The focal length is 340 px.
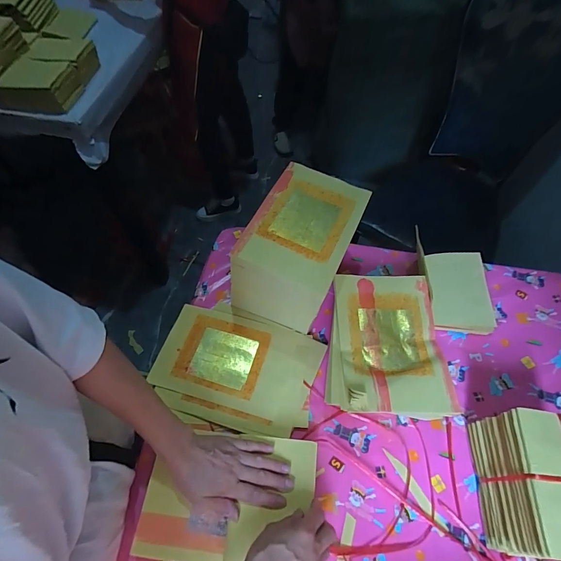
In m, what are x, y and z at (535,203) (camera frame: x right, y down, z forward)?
(0.897, -0.270, 1.198)

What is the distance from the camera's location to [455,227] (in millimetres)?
1407

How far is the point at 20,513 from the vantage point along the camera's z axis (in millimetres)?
224

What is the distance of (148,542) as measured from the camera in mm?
451

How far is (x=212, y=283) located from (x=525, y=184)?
45.22 inches

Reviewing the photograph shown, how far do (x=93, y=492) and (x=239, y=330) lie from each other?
1.053 ft

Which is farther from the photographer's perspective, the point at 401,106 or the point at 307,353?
the point at 401,106

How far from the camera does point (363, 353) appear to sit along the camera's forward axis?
53.3 cm

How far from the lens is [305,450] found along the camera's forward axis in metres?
0.505

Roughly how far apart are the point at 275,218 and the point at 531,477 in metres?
0.486

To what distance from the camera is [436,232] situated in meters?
1.465

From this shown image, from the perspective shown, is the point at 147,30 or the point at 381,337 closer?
the point at 381,337

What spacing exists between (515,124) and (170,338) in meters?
1.231

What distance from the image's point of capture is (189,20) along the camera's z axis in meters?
1.138

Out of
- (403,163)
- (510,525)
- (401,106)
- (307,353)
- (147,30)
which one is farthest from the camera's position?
(403,163)

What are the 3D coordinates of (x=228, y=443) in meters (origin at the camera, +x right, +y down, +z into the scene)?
(-0.075, 0.235, 0.492)

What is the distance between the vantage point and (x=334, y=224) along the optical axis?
56.2 centimetres

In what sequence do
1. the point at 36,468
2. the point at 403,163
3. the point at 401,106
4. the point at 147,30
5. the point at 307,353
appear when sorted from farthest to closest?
the point at 403,163 > the point at 401,106 > the point at 147,30 > the point at 307,353 > the point at 36,468

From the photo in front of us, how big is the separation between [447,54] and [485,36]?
0.196m

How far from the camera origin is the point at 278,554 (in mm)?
379

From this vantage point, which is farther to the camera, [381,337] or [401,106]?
[401,106]

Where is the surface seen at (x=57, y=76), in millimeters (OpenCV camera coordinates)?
(-574, -523, 875)

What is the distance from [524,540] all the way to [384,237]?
0.837m
